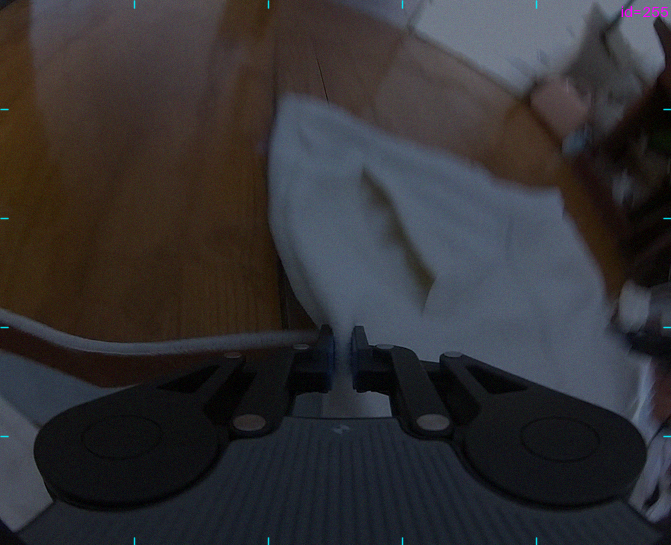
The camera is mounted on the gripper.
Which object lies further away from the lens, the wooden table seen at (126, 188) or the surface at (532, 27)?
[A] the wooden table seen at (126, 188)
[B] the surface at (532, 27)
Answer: B
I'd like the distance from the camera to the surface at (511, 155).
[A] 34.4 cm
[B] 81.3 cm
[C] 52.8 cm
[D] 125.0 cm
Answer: C
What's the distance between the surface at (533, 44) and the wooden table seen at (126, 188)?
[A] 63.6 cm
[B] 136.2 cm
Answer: B
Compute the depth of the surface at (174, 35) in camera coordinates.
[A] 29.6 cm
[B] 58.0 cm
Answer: A
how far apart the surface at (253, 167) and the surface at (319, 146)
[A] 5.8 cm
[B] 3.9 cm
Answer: A
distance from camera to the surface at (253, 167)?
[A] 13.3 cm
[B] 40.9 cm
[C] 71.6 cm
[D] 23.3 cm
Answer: D
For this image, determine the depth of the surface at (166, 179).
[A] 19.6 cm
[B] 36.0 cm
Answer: A
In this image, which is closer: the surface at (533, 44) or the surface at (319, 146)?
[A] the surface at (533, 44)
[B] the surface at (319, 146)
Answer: B
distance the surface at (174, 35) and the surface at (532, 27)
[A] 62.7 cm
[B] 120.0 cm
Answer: B
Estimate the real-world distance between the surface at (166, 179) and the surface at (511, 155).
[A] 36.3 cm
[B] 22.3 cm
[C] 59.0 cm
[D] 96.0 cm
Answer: C
